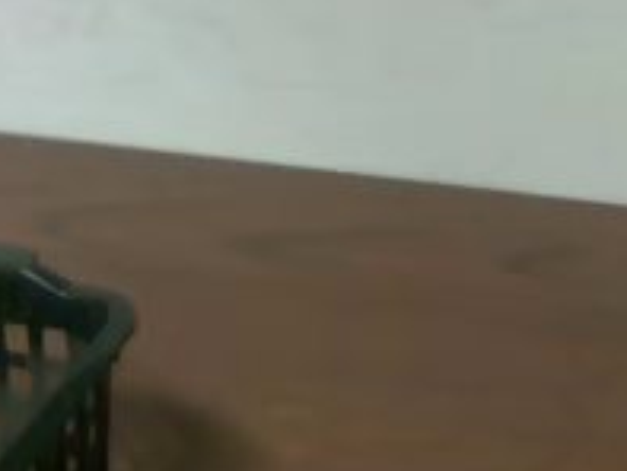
Prompt: How far back from the lens is the surface at (74,132)? (in mm) Leave out the unit.
Response: 645

Prompt: am i right that the surface at (494,329) is further from camera than the surface at (259,4)
Answer yes or no.
Response: no

Prompt: Need depth of the surface at (30,221) from the camera. (in mm) Leave out the unit.
Response: 565

Prompt: how far away is the surface at (370,116) from the camera in this shot
(in mm) Leave out the unit.
Response: 599

Prompt: Find the depth of the surface at (163,402). (in mm) Leave out the unit.
Response: 422

